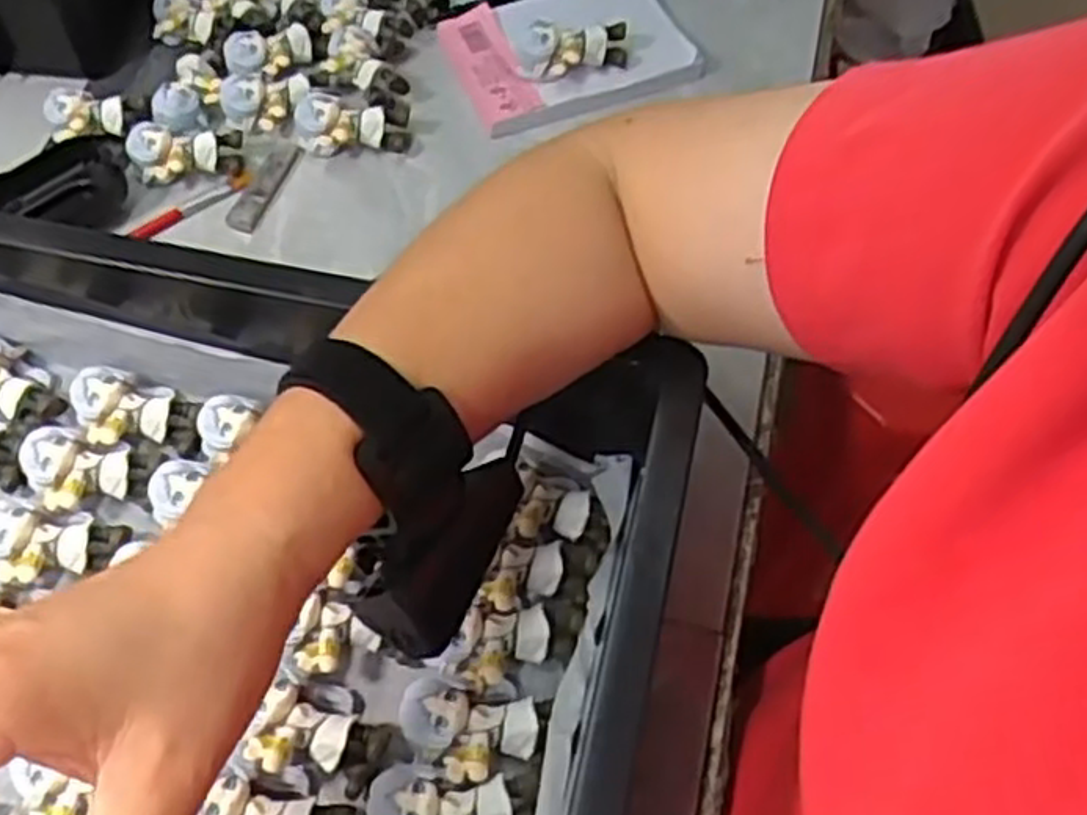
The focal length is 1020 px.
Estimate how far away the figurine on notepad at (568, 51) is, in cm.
55.9
